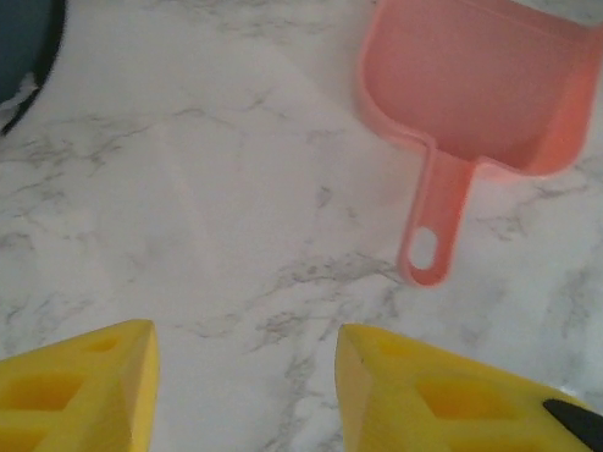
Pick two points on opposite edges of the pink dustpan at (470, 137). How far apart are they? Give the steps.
Physical size ≈ 12.3 cm
Endpoints: (358, 98), (561, 169)
Size in pixels = √((561 − 358)² + (169 − 98)²) = 215 px
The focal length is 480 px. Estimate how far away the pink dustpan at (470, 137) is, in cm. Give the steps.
Distance = focal length × physical size / size in pixels = 480 × 12.3 / 215 = 27.5 cm
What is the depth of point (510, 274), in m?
0.284
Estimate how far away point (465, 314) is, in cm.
28.1
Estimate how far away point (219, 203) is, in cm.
29.0
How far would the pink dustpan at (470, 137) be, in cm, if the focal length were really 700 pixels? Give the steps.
Distance = focal length × physical size / size in pixels = 700 × 12.3 / 215 = 40.0 cm
